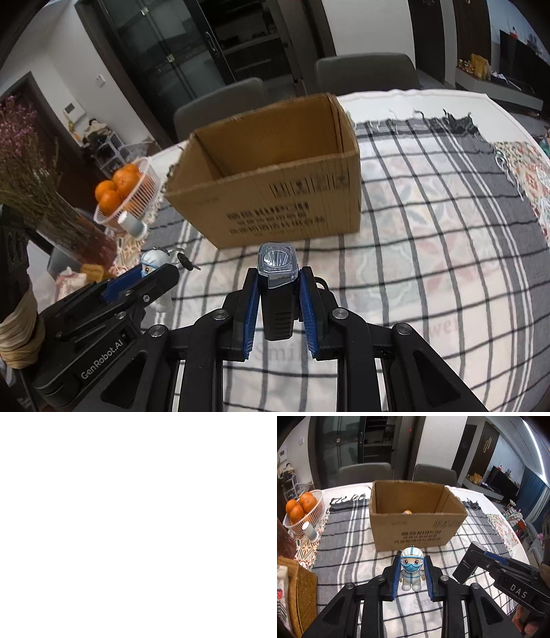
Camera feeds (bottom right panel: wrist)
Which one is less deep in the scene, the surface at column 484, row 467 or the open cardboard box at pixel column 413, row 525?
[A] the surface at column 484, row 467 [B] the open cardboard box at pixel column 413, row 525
[B]
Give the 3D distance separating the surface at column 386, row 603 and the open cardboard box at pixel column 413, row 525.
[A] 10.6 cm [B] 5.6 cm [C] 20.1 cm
[C]
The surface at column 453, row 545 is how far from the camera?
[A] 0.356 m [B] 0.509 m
[A]
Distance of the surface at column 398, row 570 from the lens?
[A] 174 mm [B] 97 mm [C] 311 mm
[B]
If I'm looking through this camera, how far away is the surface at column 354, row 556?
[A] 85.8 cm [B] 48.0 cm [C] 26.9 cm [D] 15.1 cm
[C]
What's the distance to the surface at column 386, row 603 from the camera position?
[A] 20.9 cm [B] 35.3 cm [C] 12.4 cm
[A]
